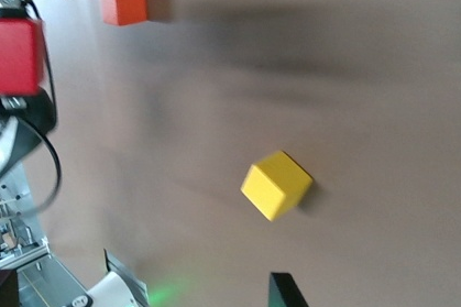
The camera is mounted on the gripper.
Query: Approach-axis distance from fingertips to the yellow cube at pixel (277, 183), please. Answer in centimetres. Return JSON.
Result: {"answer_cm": 28.3}
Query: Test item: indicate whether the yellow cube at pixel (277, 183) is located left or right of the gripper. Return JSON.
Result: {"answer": "right"}
